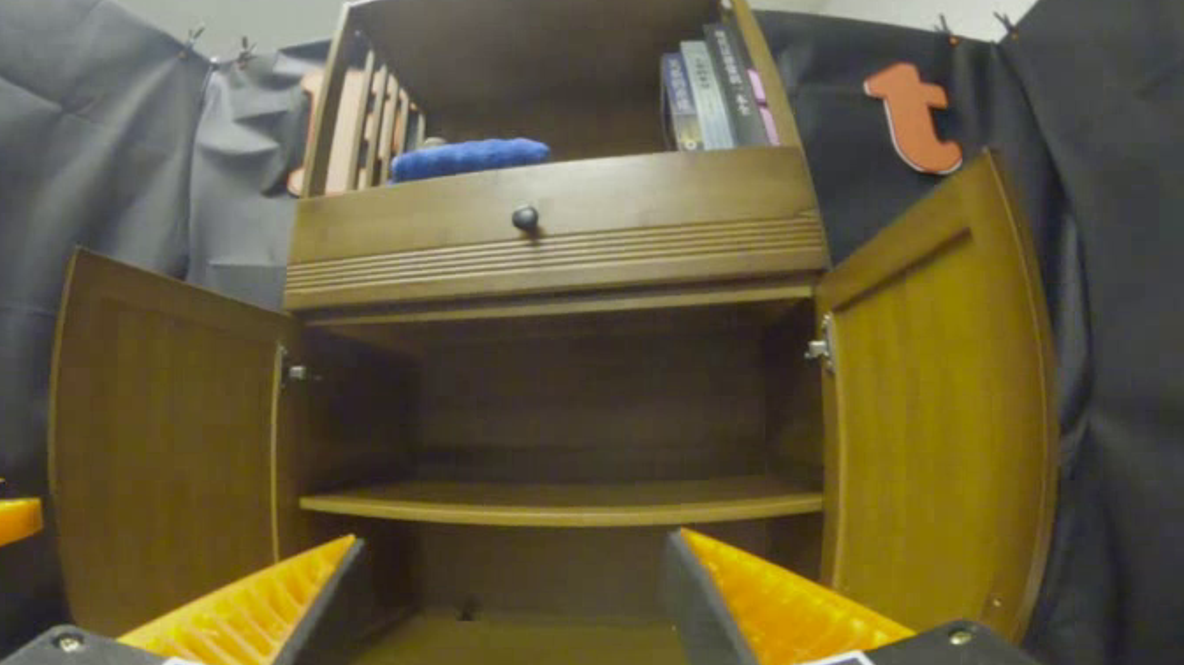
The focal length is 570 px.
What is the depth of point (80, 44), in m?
0.649
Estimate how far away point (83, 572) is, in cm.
28.4
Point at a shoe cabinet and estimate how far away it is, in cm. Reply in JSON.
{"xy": [551, 243], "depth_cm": 53.6}
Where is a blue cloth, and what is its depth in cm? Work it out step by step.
Position in the image: (468, 157)
Edge pixels: (391, 167), (546, 145)
Apparent size = sqrt((546 - 391)^2 + (167 - 145)^2) = 157 px
Physical size: about 18.0 cm
Distance = focal length * physical size / apparent size = 570 * 18.0 / 157 = 65.4 cm
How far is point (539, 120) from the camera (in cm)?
105.0
